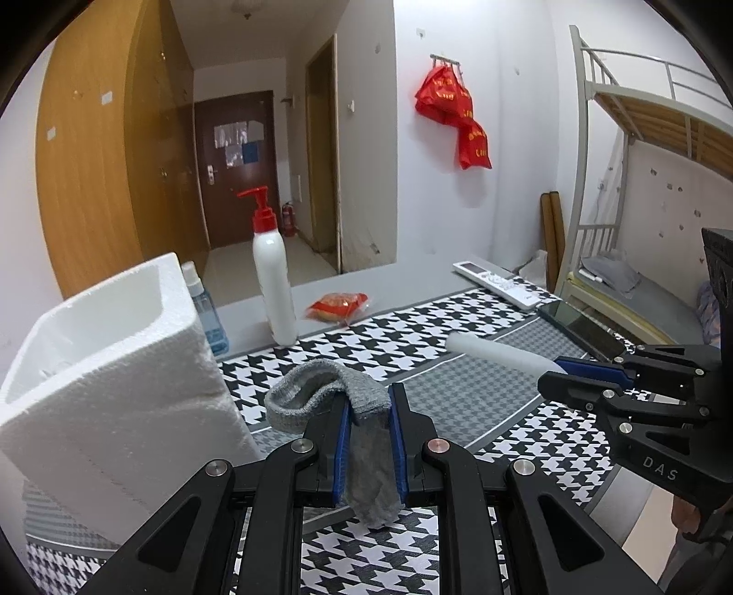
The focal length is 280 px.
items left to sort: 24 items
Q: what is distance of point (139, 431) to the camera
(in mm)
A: around 104 mm
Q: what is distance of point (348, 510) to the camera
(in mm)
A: around 182 mm
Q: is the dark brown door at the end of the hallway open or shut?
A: the dark brown door is shut.
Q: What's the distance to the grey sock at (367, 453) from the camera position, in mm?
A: around 112 mm
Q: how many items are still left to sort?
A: there are 24 items left to sort.
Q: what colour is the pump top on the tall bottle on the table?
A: the pump top is red.
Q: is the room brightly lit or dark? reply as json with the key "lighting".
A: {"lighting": "brightly lit"}
